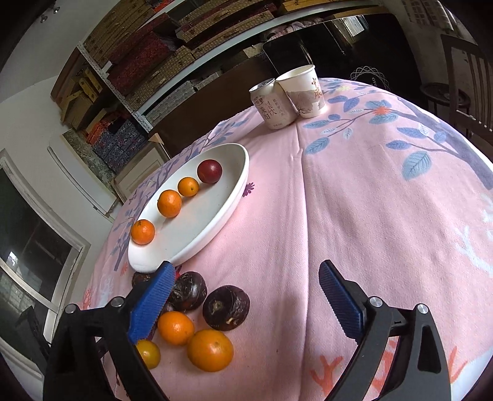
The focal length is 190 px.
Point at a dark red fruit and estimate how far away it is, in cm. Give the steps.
Position in the image: (209, 170)
Edges: (197, 171), (222, 171)
Apparent size = 222 - 197 = 25 px
Physical size ≈ 4.1 cm
Depth = focal length × physical size / apparent size = 190 × 4.1 / 25 = 31.2 cm
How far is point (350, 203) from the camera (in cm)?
15.0
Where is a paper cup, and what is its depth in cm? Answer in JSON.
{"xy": [300, 82], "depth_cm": 24.0}
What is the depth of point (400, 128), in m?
0.151
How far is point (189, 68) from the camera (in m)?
0.856
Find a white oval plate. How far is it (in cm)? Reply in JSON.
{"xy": [182, 236], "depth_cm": 26.0}
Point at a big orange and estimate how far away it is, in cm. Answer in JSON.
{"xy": [209, 350], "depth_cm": 10.5}
